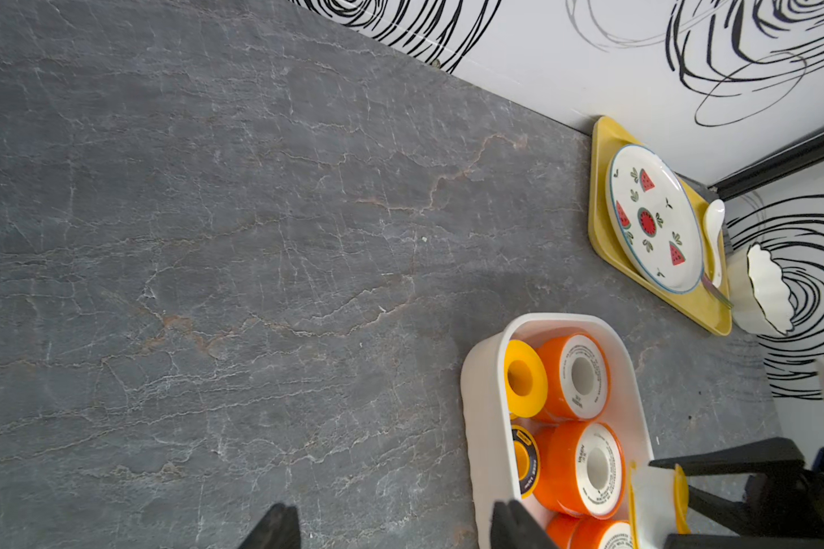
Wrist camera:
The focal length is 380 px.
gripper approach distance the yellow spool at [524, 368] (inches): 7.8
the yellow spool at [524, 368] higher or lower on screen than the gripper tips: higher
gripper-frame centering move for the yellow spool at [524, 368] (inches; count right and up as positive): (4.3, -3.9)
